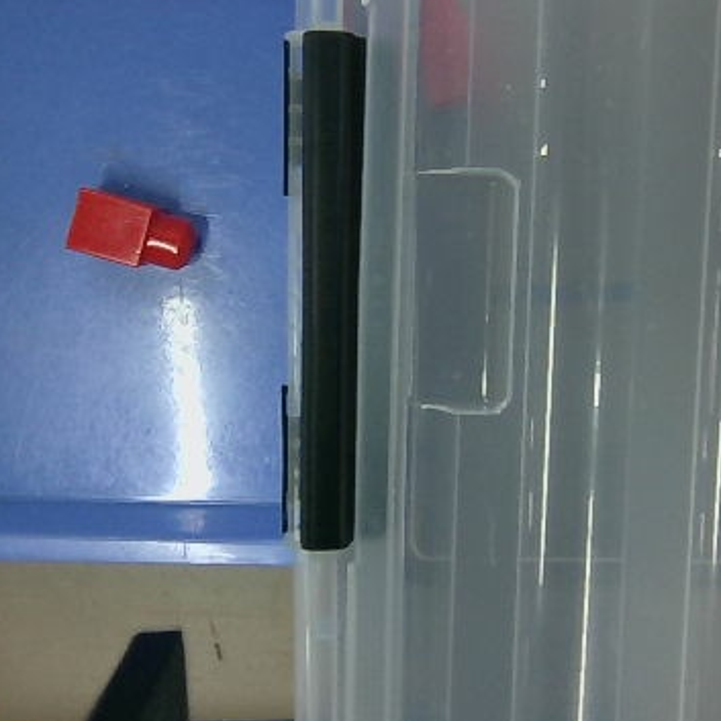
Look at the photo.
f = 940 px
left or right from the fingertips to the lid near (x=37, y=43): left
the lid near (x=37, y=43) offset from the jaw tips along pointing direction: 34 centimeters
